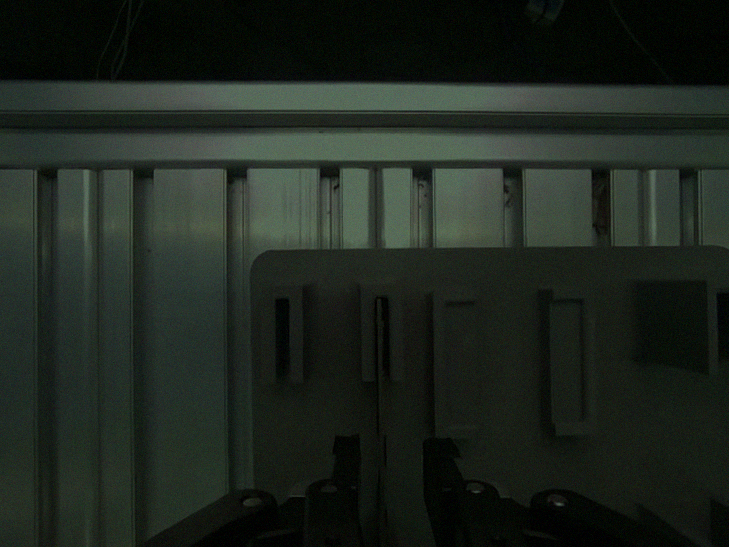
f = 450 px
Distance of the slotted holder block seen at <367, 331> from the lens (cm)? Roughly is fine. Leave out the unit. 17
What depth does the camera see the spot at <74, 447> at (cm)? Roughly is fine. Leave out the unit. 19
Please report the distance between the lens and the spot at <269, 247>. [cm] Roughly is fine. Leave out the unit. 19
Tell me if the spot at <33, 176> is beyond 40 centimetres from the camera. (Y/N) N
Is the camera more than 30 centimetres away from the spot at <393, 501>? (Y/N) N
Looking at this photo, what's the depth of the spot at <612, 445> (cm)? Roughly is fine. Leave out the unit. 19
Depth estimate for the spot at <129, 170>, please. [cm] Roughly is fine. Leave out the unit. 19
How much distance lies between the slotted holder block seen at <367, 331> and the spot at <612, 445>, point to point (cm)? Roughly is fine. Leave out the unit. 12
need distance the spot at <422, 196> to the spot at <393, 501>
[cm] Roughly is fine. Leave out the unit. 13
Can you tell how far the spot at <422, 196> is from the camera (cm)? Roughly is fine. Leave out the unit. 20
